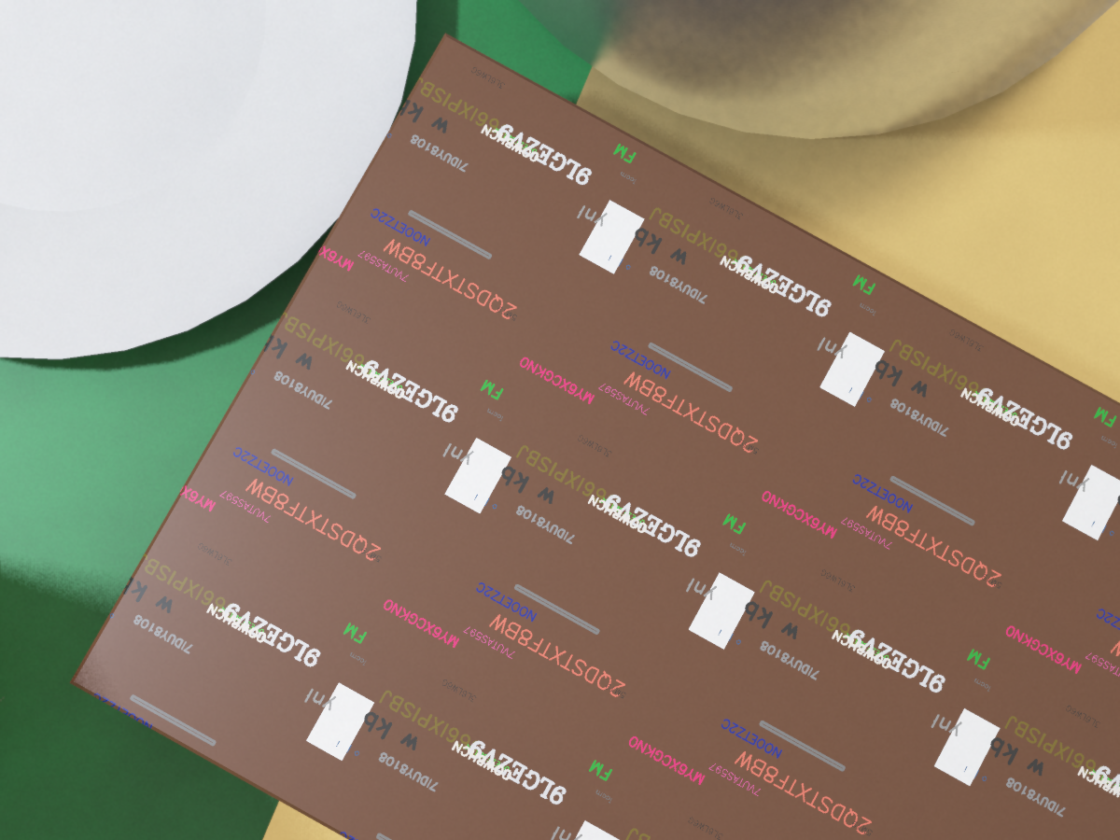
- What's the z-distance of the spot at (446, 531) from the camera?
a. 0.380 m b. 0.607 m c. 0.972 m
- a.
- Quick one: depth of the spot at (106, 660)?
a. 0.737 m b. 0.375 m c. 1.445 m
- b.
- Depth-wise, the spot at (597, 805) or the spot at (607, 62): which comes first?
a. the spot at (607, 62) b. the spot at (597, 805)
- b.
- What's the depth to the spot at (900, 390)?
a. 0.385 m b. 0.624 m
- a.
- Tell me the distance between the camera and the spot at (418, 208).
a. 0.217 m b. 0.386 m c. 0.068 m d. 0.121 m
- b.
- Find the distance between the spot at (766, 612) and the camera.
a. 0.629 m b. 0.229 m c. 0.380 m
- c.
